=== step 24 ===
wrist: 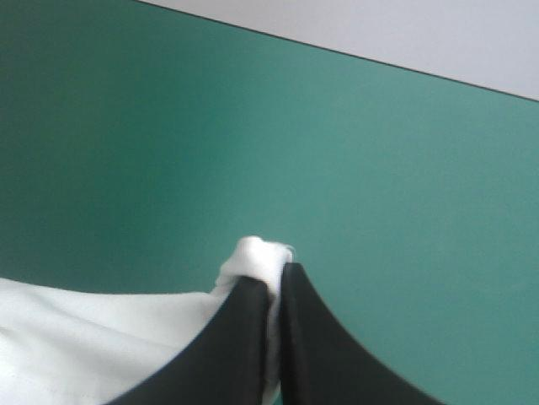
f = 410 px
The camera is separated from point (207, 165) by 31 cm.
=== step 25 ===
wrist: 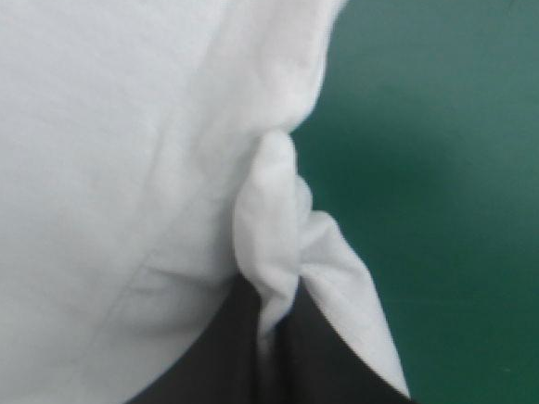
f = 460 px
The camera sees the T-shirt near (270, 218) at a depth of 10 cm.
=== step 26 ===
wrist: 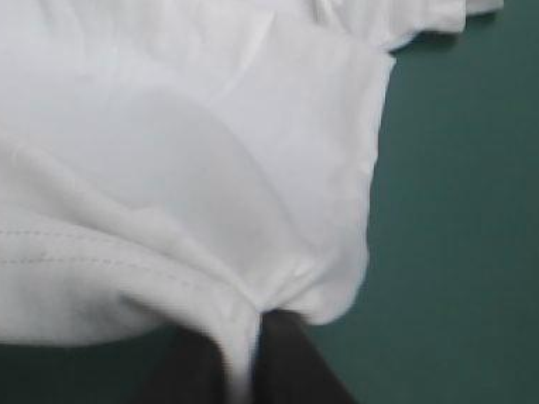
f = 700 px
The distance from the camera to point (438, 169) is 37 cm.
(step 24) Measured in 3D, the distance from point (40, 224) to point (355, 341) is 27 cm.
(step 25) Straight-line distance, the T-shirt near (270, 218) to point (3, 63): 6 cm.
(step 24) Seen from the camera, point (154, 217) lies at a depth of 29 cm.
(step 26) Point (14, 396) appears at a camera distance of 32 cm.
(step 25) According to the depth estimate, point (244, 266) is 11 cm from the camera.
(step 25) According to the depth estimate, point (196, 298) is 12 cm from the camera.
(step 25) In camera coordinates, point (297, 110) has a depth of 9 cm.
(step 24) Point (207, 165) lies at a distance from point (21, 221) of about 13 cm.
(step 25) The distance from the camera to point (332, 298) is 11 cm.
